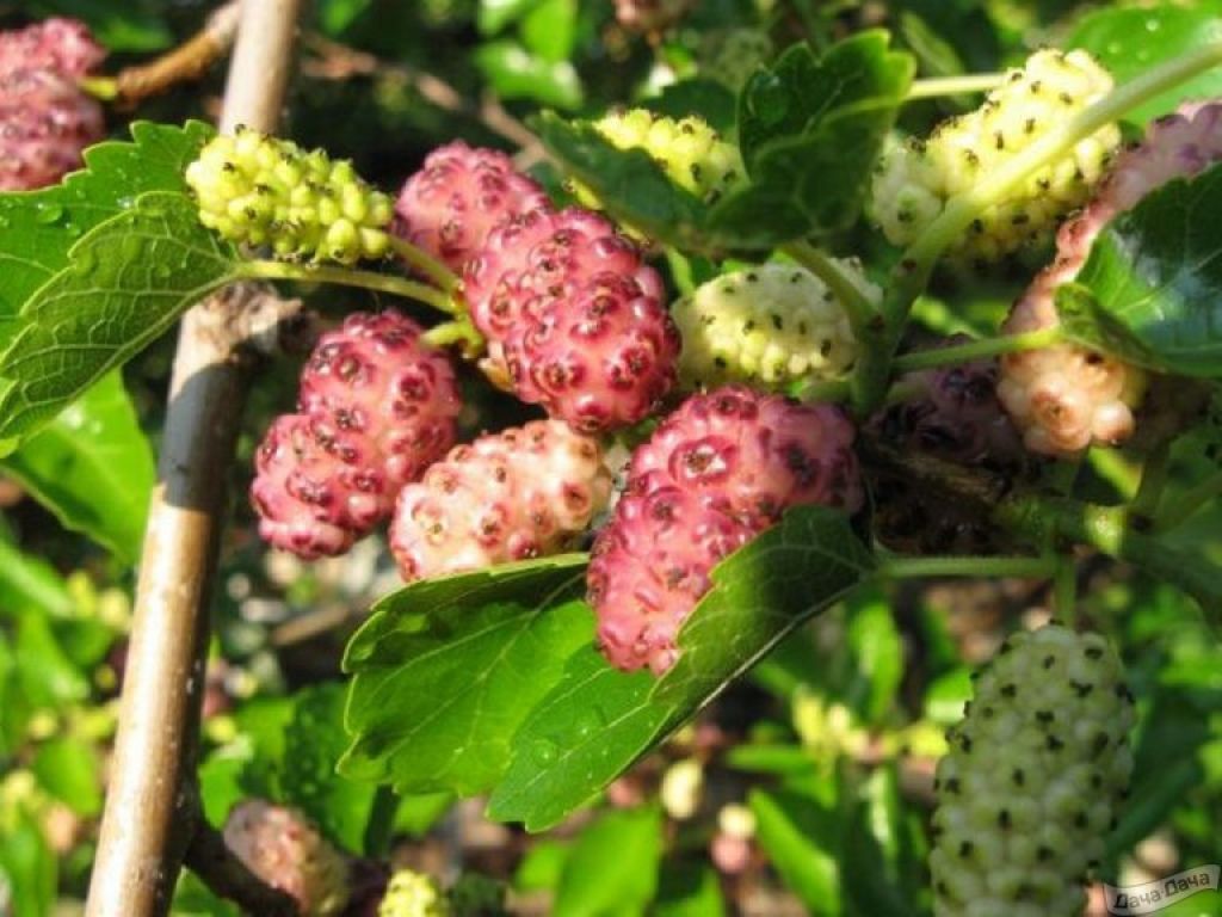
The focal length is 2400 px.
- I'm checking: the cluster of mulberries at (708, 509) further than 100 mm from the camera? Return a boolean.
- true
- If I'm looking through this camera, how far away is the unripe green mulberry at (987, 148)?
- approximately 202 mm
- need distance the unripe green mulberry at (987, 148) to the green stem at (349, 281)
- approximately 57 mm
